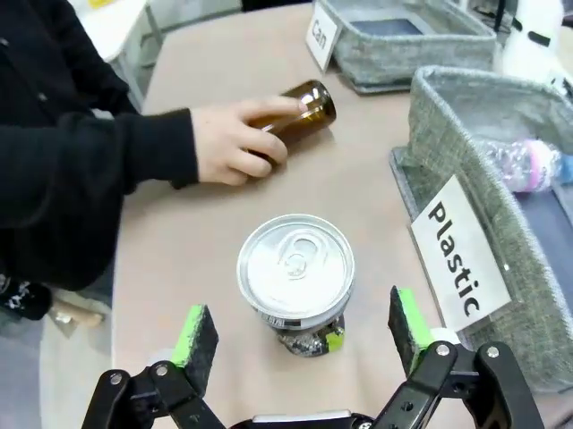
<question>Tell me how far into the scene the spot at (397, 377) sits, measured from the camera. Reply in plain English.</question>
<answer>The spot at (397, 377) is at a depth of 22.0 cm.</answer>
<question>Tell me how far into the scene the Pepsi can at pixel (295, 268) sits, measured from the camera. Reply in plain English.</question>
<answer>The Pepsi can at pixel (295, 268) is at a depth of 14.5 cm.</answer>
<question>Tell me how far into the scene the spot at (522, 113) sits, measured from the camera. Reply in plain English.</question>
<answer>The spot at (522, 113) is at a depth of 30.3 cm.</answer>
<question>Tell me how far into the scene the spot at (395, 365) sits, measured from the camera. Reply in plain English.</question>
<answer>The spot at (395, 365) is at a depth of 22.5 cm.</answer>
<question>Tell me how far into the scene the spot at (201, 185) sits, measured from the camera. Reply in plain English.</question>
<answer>The spot at (201, 185) is at a depth of 34.6 cm.</answer>
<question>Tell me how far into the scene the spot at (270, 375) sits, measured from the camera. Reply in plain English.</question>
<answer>The spot at (270, 375) is at a depth of 23.3 cm.</answer>
